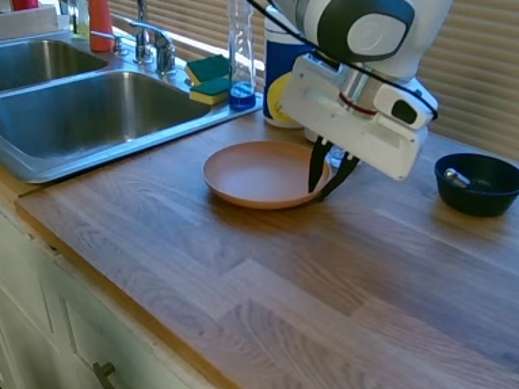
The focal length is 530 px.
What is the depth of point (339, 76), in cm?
64.7
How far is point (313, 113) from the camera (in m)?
0.696
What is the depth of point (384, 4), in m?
0.513
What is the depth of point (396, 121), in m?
0.633
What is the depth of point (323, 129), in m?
0.699
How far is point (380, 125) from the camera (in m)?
0.658
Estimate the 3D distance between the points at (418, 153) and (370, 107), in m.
0.080
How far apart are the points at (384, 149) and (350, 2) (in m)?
0.214
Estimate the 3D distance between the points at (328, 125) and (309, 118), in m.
0.028
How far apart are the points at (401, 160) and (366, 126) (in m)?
0.061
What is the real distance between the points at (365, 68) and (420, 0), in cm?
9.3
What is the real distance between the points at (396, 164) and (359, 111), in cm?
8.2
